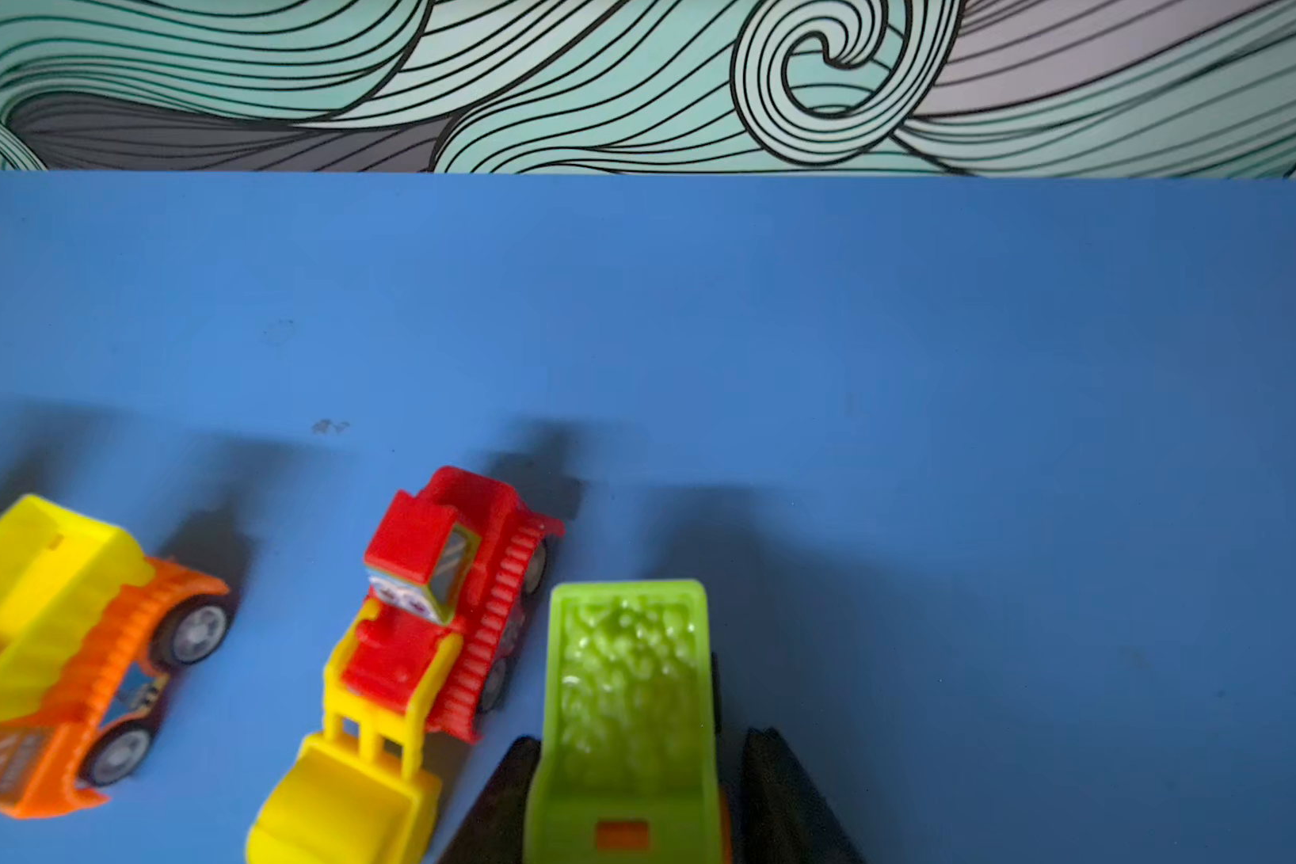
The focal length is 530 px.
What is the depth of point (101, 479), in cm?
13.6
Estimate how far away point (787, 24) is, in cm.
28.4
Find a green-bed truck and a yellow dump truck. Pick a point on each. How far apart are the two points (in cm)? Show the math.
Green-bed truck: at (627, 712), depth ~ 7.9 cm
Yellow dump truck: at (11, 653), depth ~ 8.9 cm
Offset in the image plane ~ 10.4 cm
Depth offset = 8.9 - 7.9 = 1.0 cm
Total distance = sqrt(offset in the image plane**2 + depth offset**2) = sqrt(10.4**2 + 1.0**2) = 10.4 cm
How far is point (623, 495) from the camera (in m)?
0.12
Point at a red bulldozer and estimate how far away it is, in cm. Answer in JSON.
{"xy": [437, 594], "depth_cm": 9.3}
